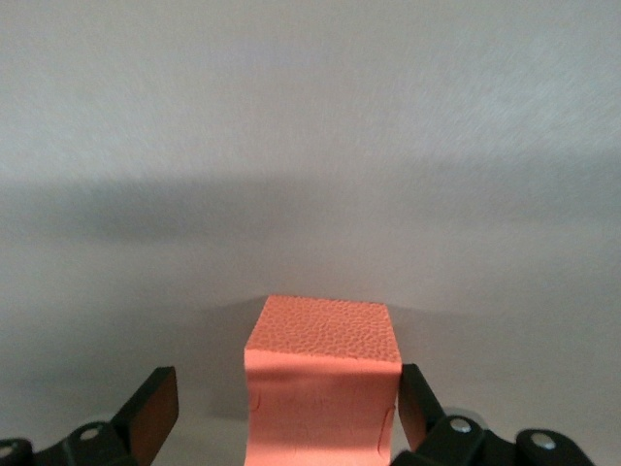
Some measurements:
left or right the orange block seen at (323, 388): Right
